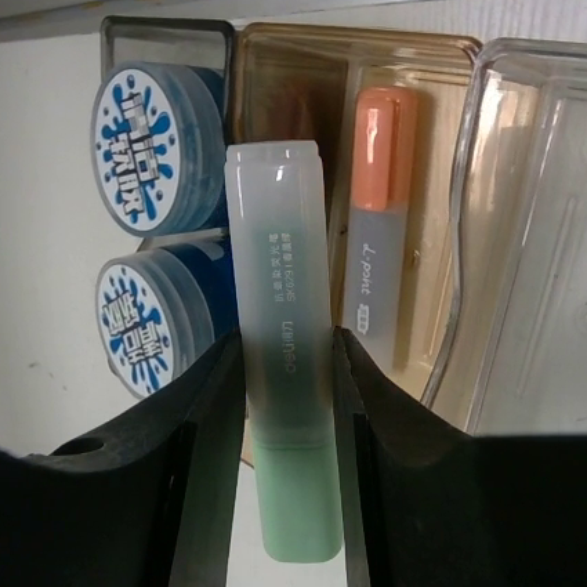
To crop the orange marker at [386, 108] out of this picture while leaving the green marker at [272, 177] in, which edge, left or right, should the crop come from?
=> right
Suppose the green marker at [272, 177] were placed in the orange marker at [386, 108]'s spot. Would it appear larger in the camera image than it does now?
=> no
If the wrist camera were aimed at the green marker at [272, 177], which way should it pan to aim at the orange marker at [386, 108], right or left?
=> right
